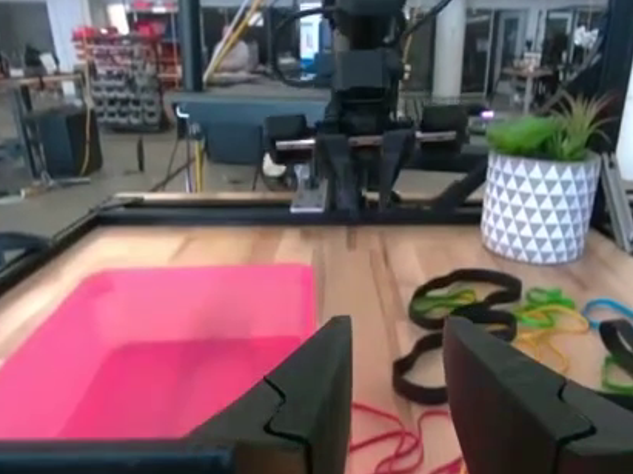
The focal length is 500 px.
Relative to the camera, the spot at pixel (20, 179) is deeper than the spot at pixel (361, 5) by 289.9 centimeters.
Seen from the camera, of the spot at pixel (310, 194) and the spot at pixel (510, 399) the further one is the spot at pixel (310, 194).
From the viewpoint of this photo, the spot at pixel (519, 356) is 8.2 centimeters away.
From the viewpoint of this photo, the spot at pixel (10, 62) is 369.9 centimeters away.
The straight-line distance between the spot at pixel (10, 62) and the spot at pixel (310, 194) is 396.1 centimeters.
The camera is separated from the spot at pixel (498, 2) by 311.0 centimeters.
